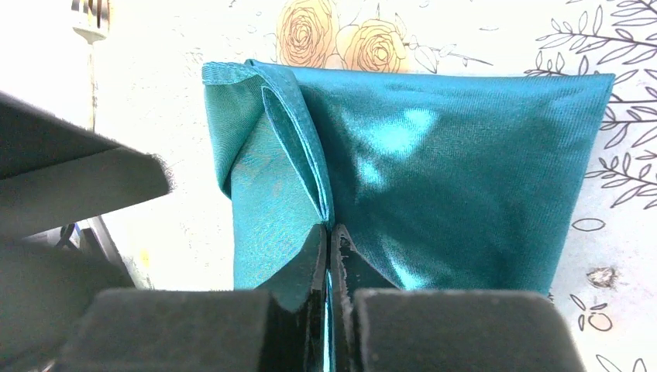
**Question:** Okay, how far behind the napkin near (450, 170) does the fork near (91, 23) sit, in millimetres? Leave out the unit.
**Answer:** 182

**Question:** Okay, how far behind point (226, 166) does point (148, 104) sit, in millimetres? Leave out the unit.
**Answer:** 95

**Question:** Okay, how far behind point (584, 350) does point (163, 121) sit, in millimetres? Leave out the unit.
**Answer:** 156

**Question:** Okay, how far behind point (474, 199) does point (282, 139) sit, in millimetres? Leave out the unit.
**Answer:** 34

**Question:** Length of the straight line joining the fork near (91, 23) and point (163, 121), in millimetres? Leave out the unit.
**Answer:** 130

